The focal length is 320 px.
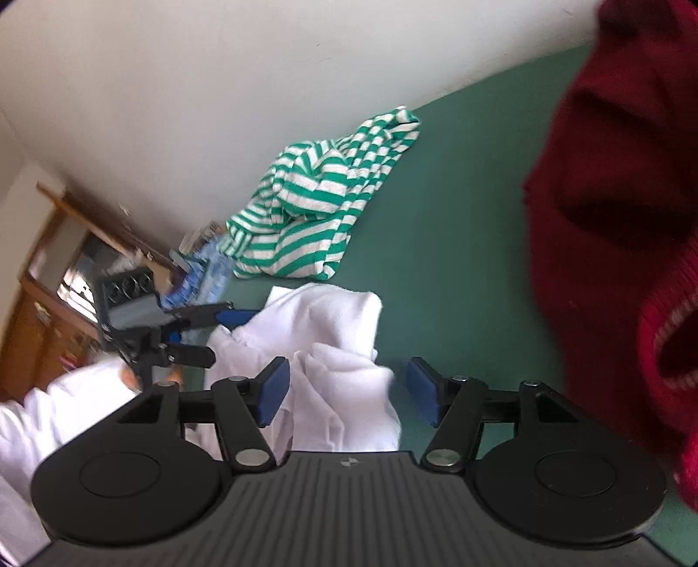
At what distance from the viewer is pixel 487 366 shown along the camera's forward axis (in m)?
0.148

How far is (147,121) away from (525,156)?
79.8 cm

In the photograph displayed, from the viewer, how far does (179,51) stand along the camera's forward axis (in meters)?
0.376

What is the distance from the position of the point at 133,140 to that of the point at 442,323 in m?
0.944

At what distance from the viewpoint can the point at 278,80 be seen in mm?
404

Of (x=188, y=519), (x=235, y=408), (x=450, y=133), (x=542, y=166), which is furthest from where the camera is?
(x=450, y=133)

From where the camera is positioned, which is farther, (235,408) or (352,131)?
(352,131)

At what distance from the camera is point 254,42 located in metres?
0.340

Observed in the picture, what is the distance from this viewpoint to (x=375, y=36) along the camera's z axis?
11.32 inches

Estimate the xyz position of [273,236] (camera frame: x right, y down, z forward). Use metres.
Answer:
(-0.100, -0.062, 0.388)

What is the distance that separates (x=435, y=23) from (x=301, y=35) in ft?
0.568

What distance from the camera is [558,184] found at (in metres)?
0.140

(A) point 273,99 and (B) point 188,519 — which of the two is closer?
(B) point 188,519

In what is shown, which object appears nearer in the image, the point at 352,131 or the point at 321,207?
the point at 321,207

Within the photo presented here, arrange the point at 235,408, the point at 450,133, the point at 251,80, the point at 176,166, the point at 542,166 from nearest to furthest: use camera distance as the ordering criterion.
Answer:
the point at 235,408 → the point at 542,166 → the point at 450,133 → the point at 251,80 → the point at 176,166

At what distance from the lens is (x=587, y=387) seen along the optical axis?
9.8 centimetres

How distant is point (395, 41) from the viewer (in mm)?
284

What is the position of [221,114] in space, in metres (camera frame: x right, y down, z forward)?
(-0.250, -0.327, 0.512)

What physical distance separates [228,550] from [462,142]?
0.301 meters

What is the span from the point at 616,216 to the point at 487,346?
0.091 meters

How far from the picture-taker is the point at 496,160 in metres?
0.211

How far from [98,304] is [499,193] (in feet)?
1.196

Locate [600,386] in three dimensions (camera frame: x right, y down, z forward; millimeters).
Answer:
(93, 38, 92)
